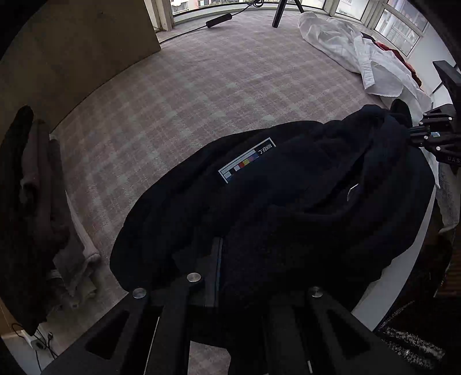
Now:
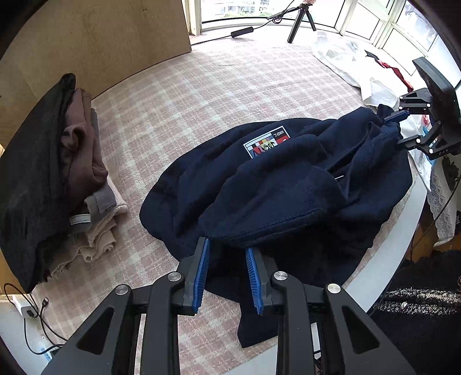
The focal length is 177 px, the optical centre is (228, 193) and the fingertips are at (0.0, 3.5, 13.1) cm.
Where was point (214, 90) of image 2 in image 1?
[184, 95]
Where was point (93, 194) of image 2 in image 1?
[60, 251]
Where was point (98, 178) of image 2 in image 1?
[58, 236]
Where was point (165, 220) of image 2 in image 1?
[135, 269]
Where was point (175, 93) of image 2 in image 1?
[139, 106]
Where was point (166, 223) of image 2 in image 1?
[137, 273]
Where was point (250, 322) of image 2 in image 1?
[240, 365]
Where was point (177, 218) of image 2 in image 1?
[148, 267]
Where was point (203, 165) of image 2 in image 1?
[170, 202]
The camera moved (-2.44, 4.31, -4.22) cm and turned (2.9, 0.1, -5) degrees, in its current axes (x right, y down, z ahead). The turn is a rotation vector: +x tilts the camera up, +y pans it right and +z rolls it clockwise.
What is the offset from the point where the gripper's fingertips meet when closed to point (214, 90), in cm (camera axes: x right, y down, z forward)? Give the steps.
Same point in image 1: (184, 95)
Lens distortion: too large to triangulate
Depth by eye: about 24.7 cm
Right of the camera: about -2.1 cm
Down from the camera: about -16.4 cm
Offset = (right, down, depth) - fingertips = (-2.1, -16.4, 24.7) - (0.0, 3.5, 13.1) = (-2.1, -19.9, 11.6) cm
Between the fingers? no
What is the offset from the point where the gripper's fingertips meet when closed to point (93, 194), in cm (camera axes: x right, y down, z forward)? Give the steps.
Same point in image 1: (60, 251)
Lens distortion: too large to triangulate
Depth by eye: about 14.9 cm
Right of the camera: about -14.4 cm
Down from the camera: about 0.1 cm
Offset = (right, down, depth) - fingertips = (-14.4, 0.1, 14.9) - (0.0, 3.5, 13.1) = (-14.4, -3.4, 1.8) cm
Between the fingers? no
